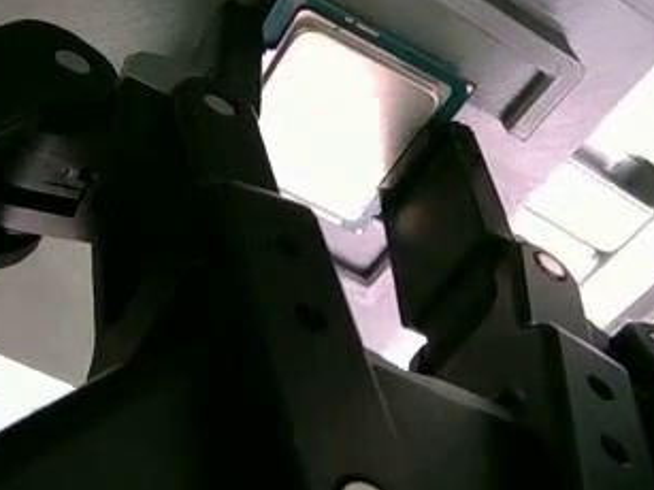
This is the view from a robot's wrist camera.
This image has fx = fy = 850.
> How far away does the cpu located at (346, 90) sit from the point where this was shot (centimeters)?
Maybe 14.6 cm.
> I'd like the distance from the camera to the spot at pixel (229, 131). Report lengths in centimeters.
Around 11.1 cm.
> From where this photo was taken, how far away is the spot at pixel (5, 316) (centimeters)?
Looks like 19.6 cm.
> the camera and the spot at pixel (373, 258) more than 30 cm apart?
no
